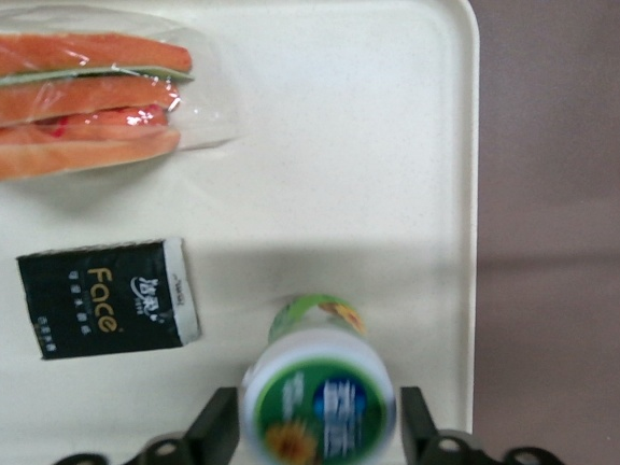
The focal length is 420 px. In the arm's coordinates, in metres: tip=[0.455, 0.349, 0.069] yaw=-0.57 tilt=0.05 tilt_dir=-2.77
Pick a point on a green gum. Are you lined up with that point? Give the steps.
Green gum: pixel (319, 413)
Where the gripper would land: (322, 401)
Error right in the picture ≈ 0.001 m
Error up in the picture ≈ 0.004 m
Picture right, in the arm's axes = (cos(yaw), sin(yaw)) = (cos(-0.57), sin(-0.57)) = (0.842, -0.540)
Picture up, in the arm's axes = (-sin(yaw), cos(yaw)) = (0.540, 0.842)
Move = error right × picture right + error up × picture up = 0.001 × (0.842, -0.540) + 0.004 × (0.540, 0.842) = (0.003, 0.003) m
Goal = tip + move = (0.455, 0.349) + (0.003, 0.003) = (0.458, 0.352) m
Length of the move = √(0.003² + 0.003²) = 0.004 m
Lined up (within 0.02 m)? 0.004 < 0.02, so yes
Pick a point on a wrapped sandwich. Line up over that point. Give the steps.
Wrapped sandwich: pixel (97, 102)
Where the gripper would land: (322, 401)
Error right in the picture ≈ -0.087 m
Error up in the picture ≈ 0.114 m
Picture right, in the arm's axes = (cos(yaw), sin(yaw)) = (cos(-0.57), sin(-0.57)) = (0.842, -0.540)
Picture up, in the arm's axes = (-sin(yaw), cos(yaw)) = (0.540, 0.842)
Move = error right × picture right + error up × picture up = -0.087 × (0.842, -0.540) + 0.114 × (0.540, 0.842) = (-0.012, 0.143) m
Goal = tip + move = (0.455, 0.349) + (-0.012, 0.143) = (0.443, 0.492) m
Length of the move = √((-0.012)² + 0.143²) = 0.144 m
Lined up before moving (within 0.02 m)? 0.144 ≥ 0.02, so no
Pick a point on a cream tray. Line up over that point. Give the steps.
Cream tray: pixel (354, 129)
Where the gripper would land: (322, 401)
Error right in the picture ≈ 0.013 m
Error up in the picture ≈ 0.107 m
Picture right, in the arm's axes = (cos(yaw), sin(yaw)) = (cos(-0.57), sin(-0.57)) = (0.842, -0.540)
Picture up, in the arm's axes = (-sin(yaw), cos(yaw)) = (0.540, 0.842)
Move = error right × picture right + error up × picture up = 0.013 × (0.842, -0.540) + 0.107 × (0.540, 0.842) = (0.069, 0.083) m
Goal = tip + move = (0.455, 0.349) + (0.069, 0.083) = (0.524, 0.432) m
Length of the move = √(0.069² + 0.083²) = 0.108 m
Lined up before moving (within 0.02 m)? 0.108 ≥ 0.02, so no
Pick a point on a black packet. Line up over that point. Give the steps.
Black packet: pixel (108, 296)
Where the gripper would land: (322, 401)
Error right in the picture ≈ -0.106 m
Error up in the picture ≈ 0.030 m
Picture right, in the arm's axes = (cos(yaw), sin(yaw)) = (cos(-0.57), sin(-0.57)) = (0.842, -0.540)
Picture up, in the arm's axes = (-sin(yaw), cos(yaw)) = (0.540, 0.842)
Move = error right × picture right + error up × picture up = -0.106 × (0.842, -0.540) + 0.030 × (0.540, 0.842) = (-0.073, 0.082) m
Goal = tip + move = (0.455, 0.349) + (-0.073, 0.082) = (0.382, 0.431) m
Length of the move = √((-0.073)² + 0.082²) = 0.110 m
Lined up before moving (within 0.02 m)? 0.110 ≥ 0.02, so no
